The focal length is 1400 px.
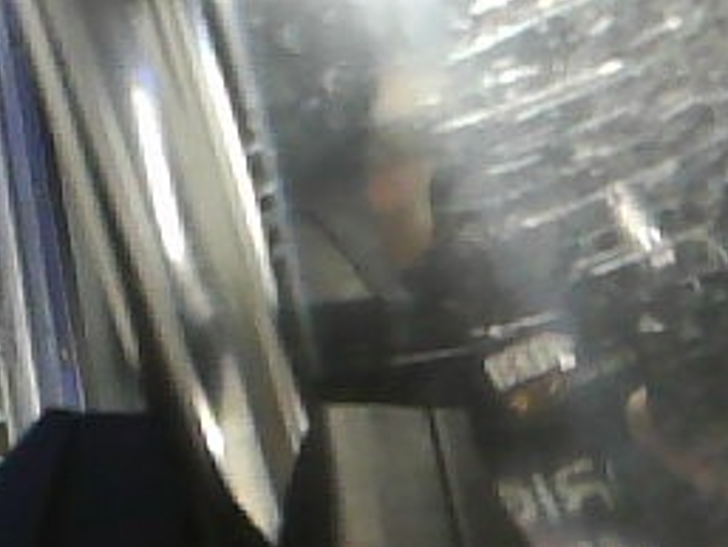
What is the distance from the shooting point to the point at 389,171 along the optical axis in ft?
0.438

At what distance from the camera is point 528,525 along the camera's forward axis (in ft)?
0.483

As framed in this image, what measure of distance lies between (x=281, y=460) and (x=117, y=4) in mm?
43

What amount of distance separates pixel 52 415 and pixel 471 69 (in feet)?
0.165

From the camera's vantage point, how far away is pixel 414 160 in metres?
0.134

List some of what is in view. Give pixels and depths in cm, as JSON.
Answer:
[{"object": "silver tray", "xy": [712, 15], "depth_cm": 13.4}]

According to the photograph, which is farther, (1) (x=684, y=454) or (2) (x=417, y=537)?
(1) (x=684, y=454)

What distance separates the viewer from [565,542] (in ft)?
0.490

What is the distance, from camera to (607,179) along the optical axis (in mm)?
138

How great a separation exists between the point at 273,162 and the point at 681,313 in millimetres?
45

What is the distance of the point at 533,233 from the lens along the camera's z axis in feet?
0.452

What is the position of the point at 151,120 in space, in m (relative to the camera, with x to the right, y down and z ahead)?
(-0.019, -0.014, 0.124)

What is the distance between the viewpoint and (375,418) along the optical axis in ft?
0.359

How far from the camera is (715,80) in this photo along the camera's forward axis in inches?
5.37

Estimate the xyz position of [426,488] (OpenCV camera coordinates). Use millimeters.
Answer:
(4, 15, 101)
